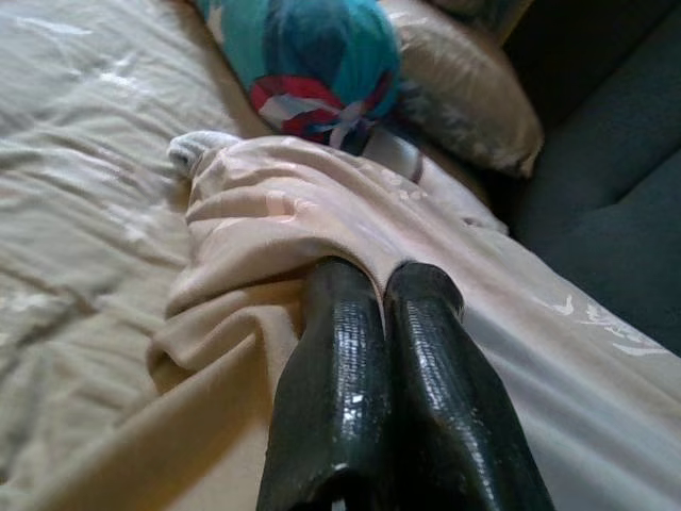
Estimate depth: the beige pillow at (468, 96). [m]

Approximately 0.731 m.

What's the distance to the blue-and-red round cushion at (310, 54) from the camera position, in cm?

Estimated at 49.5 cm.

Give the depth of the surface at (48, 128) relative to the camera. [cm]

I'd estimate 40.4 cm.

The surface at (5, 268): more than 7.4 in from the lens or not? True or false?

True

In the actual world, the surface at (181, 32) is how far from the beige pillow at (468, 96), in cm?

Close to 46.7 cm.

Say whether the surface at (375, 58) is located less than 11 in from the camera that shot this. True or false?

False

